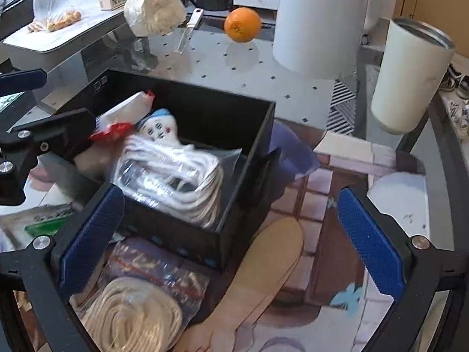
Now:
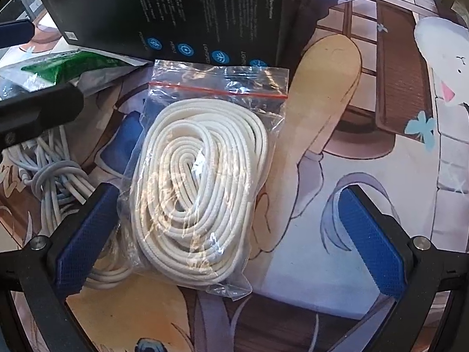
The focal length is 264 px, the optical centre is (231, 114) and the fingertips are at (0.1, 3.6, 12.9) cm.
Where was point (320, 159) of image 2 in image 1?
[253, 327]
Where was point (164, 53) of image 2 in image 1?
[139, 234]
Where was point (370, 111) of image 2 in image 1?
[301, 289]
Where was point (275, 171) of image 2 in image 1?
[216, 333]
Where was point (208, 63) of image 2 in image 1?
[171, 251]
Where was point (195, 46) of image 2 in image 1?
[162, 238]
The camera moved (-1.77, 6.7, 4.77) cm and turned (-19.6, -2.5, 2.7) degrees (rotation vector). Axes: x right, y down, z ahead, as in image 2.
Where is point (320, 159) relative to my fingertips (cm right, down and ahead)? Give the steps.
Match in image 1: (253, 327)
Lens distortion: significant, but it mostly cancels in the depth
Corrected for the turn = (253, 327) rotated by (19.6, 2.5, -2.7) degrees = (266, 206)
Disparity in x = 266 − 320 = -54 px
Pixels from centre = 266 − 231 = 35 px
Depth = (focal length × move right − pixels from centre × move ahead) ÷ disparity = (264 × (-1.77) − 35 × 4.77) ÷ (-54) = (-467.28 − 166.95) ÷ (-54) = -634.23 ÷ (-54) = 11.7 cm
Right of the camera ≈ 4.2 cm
Down from the camera ≈ 2.1 cm
Offset = (right, down, depth) − fingertips = (4.2, 2.1, 11.7) − (0.1, 3.6, 12.9) = (4.1, -1.5, -1.2) cm
Is that point where the fingertips would close? no
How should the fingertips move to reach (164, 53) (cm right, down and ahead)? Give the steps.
Match in image 1: (139, 234)
Lens distortion: too large to triangulate
Depth ≈ 15.5 cm
Right of the camera ≈ -4.1 cm
Down from the camera ≈ -3.7 cm
Offset = (right, down, depth) − fingertips = (-4.1, -3.7, 15.5) − (0.1, 3.6, 12.9) = (-4.2, -7.3, 2.6) cm
Is that point where the fingertips would close? no
